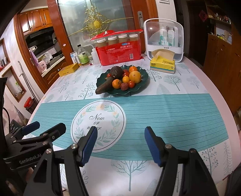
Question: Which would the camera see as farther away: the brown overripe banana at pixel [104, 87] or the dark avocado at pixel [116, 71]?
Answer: the dark avocado

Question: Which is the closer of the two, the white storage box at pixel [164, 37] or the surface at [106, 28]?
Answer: the white storage box at pixel [164, 37]

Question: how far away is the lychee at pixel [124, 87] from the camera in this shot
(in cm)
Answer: 35.6 centimeters

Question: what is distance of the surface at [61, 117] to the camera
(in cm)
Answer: 34.3 centimeters

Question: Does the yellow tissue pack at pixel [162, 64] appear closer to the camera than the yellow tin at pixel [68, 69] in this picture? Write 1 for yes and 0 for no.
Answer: 1

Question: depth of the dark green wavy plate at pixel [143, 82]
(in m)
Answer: 0.367 meters

